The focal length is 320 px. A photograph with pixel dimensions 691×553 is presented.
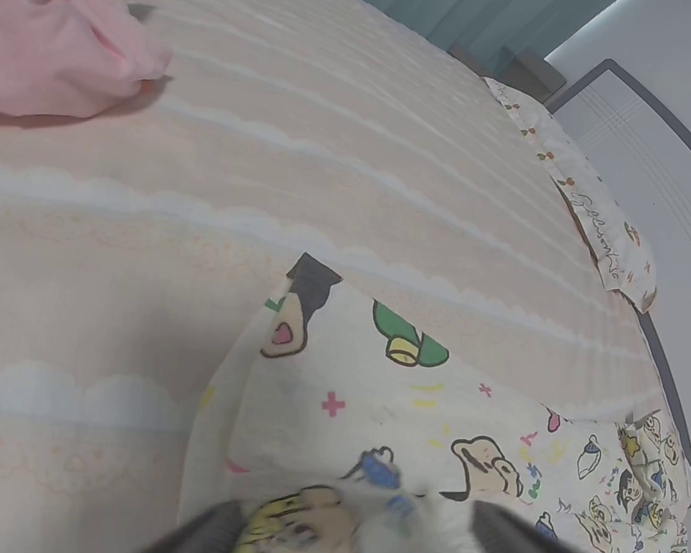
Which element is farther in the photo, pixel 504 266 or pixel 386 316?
pixel 504 266

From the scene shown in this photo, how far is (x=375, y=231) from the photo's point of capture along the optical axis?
0.179 m

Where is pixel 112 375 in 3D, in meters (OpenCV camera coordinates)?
(-0.069, 0.026, 0.078)

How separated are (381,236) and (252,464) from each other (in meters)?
0.134

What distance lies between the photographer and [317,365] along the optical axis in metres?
0.102

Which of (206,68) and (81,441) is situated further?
(206,68)

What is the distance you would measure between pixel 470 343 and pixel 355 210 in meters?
0.099

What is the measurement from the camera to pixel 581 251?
1.680ft

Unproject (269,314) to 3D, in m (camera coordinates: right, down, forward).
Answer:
(-0.027, 0.013, 0.112)

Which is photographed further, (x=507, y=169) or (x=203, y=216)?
(x=507, y=169)

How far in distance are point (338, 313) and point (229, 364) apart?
4.3cm

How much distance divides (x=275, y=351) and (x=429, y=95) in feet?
1.551

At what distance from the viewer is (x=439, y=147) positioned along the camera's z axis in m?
0.320

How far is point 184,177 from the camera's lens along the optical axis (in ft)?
0.433

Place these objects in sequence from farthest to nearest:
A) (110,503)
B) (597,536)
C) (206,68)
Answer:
(206,68) > (597,536) > (110,503)

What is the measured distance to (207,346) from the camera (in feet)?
0.321

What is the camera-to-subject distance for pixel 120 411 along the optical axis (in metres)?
0.074

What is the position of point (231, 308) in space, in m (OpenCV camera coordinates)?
(-0.040, 0.010, 0.110)

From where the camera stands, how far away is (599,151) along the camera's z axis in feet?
3.027

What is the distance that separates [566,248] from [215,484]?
538 mm

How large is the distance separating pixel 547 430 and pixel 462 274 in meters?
0.112

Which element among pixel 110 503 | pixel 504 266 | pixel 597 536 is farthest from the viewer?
pixel 504 266

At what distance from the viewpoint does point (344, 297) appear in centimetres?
12.2
